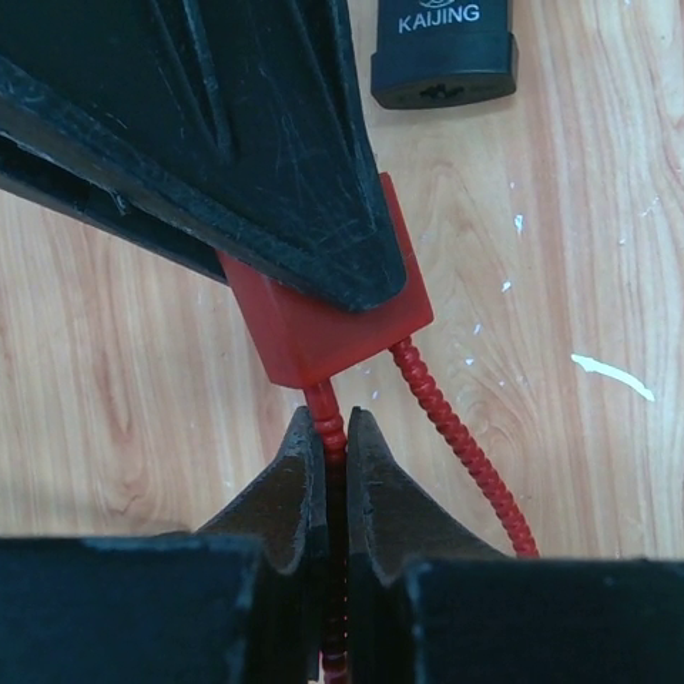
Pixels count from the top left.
- Which arrow key, left or right, moves a cursor on this image from the black padlock toward the red lock?
= left
- If this photo were mirrored horizontally, would the black padlock appear to the right or left of the red lock?
= left
- Stretching a string straight from the camera to each, which of the red lock or the black padlock needs more string?
= the black padlock
- Assuming they are the same real size, which would fill more of this camera's frame, the red lock or the black padlock?
= the red lock
